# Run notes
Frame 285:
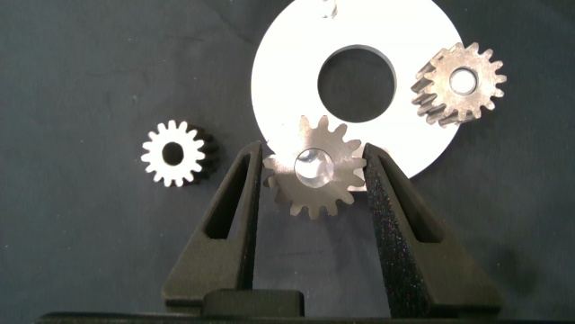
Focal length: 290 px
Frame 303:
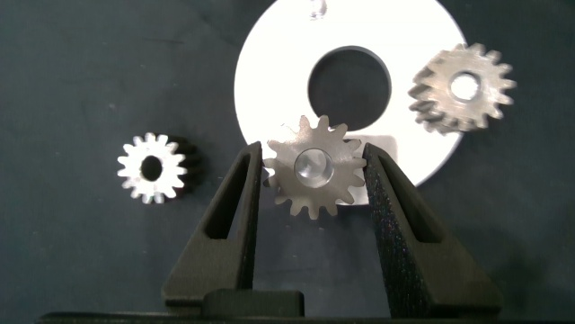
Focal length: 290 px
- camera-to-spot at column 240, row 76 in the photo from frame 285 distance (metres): 0.203
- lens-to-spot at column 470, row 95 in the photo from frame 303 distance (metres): 0.144
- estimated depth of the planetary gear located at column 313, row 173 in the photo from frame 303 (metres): 0.121
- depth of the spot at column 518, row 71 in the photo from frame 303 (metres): 0.170
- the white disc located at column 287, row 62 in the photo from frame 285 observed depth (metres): 0.192
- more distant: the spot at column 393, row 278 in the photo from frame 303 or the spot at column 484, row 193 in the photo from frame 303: spot at column 484, row 193 in the photo from frame 303
